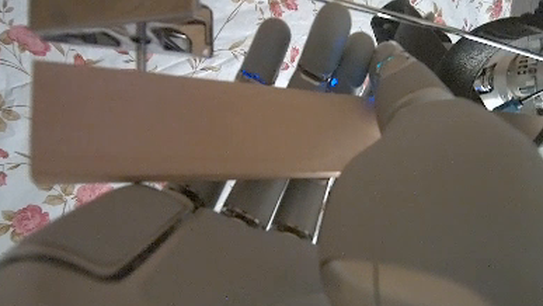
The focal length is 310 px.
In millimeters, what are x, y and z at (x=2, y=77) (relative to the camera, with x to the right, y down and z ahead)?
(-348, -90, 448)

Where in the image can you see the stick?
(199,136)

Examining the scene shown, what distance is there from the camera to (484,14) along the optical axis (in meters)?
0.85

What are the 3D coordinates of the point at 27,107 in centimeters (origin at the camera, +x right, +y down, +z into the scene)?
(-33.3, -5.7, 46.9)

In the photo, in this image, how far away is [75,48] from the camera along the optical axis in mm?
469

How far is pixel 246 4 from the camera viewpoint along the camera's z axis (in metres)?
0.55

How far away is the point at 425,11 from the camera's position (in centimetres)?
73.9

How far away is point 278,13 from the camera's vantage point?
1.898 ft

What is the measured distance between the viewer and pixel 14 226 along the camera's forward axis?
50.7 centimetres

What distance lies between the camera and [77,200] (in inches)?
20.96

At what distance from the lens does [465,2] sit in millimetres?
797
